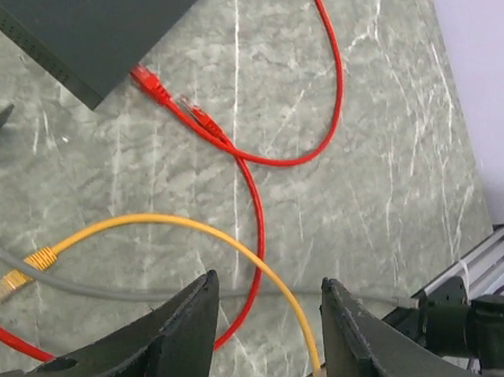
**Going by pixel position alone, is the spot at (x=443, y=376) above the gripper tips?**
no

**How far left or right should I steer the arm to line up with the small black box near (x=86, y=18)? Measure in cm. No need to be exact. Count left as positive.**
13

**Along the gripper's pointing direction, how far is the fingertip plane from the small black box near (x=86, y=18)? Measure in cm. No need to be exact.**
22

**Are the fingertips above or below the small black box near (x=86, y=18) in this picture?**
below

